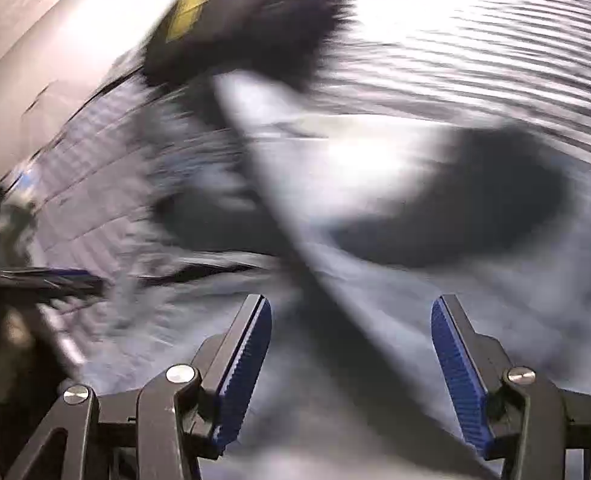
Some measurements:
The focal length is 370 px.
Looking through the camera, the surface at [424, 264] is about 13.8 inches away.
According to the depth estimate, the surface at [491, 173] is 14.3 inches from the camera.
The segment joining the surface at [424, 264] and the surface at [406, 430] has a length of 6.3 inches.
